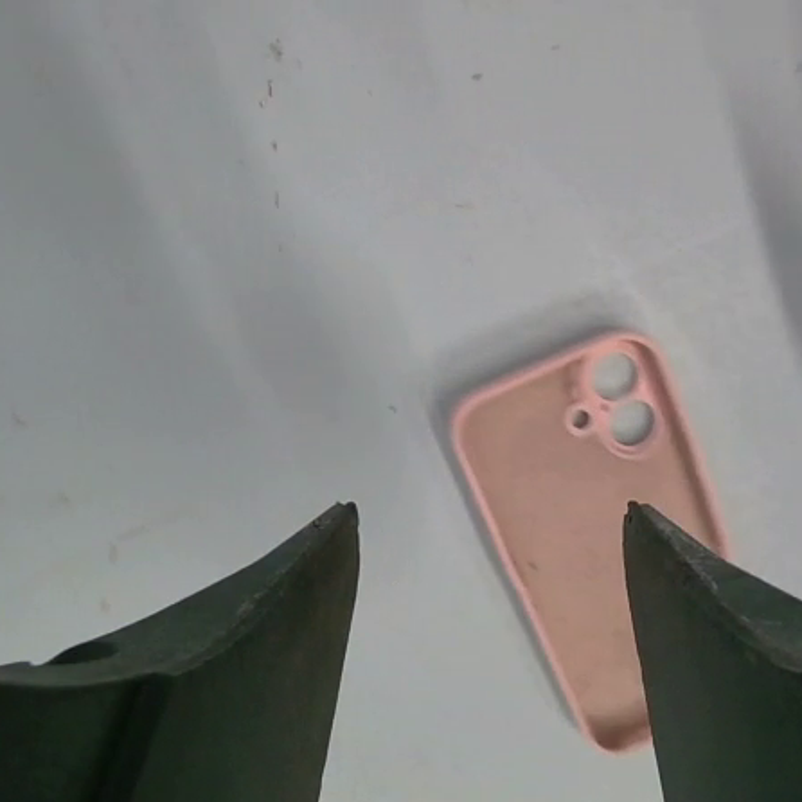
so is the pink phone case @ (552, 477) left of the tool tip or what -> No
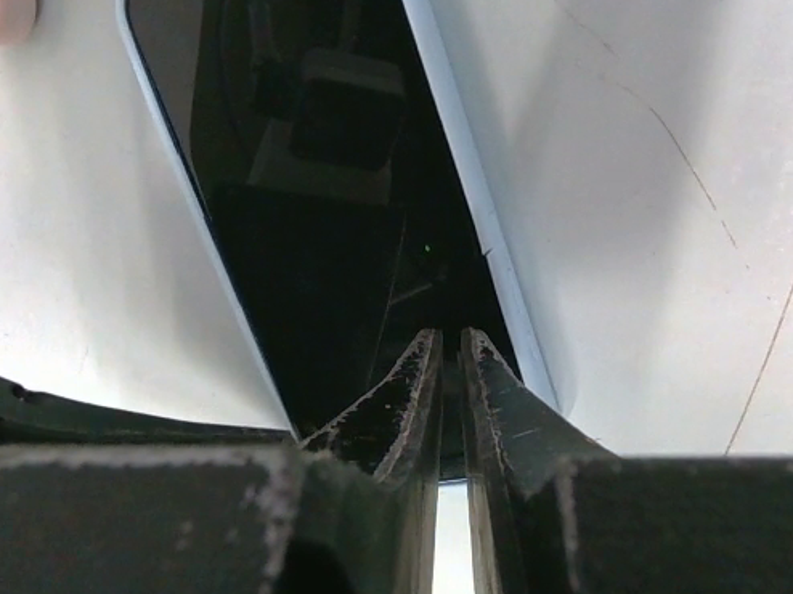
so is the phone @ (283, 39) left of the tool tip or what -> Yes
